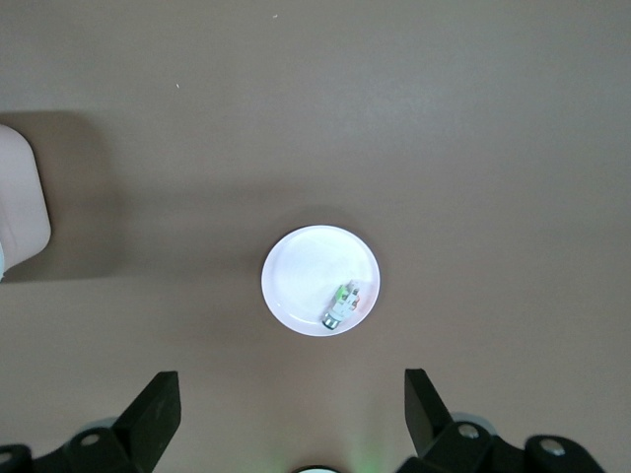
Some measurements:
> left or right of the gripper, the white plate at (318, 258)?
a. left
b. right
b
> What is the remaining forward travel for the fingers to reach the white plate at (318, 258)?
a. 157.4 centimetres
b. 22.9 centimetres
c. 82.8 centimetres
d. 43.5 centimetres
d
